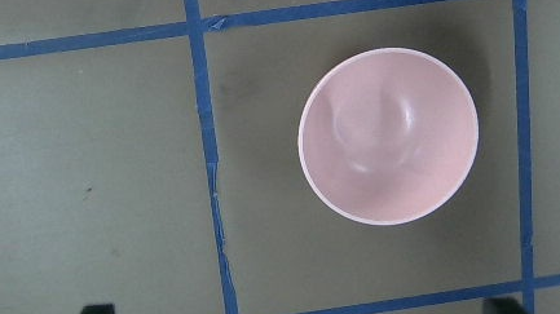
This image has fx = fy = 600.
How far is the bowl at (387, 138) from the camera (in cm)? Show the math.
Real size ≈ 12.0 cm
Opposite edges: (387, 48), (387, 224)
Size in pixels = 224 − 48 = 176 px
Distance from the camera = focal length × real size / size in pixels = 600 × 12.0 / 176 = 40.9 cm
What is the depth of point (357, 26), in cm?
43.3
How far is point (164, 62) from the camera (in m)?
0.428
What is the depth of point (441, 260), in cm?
47.0
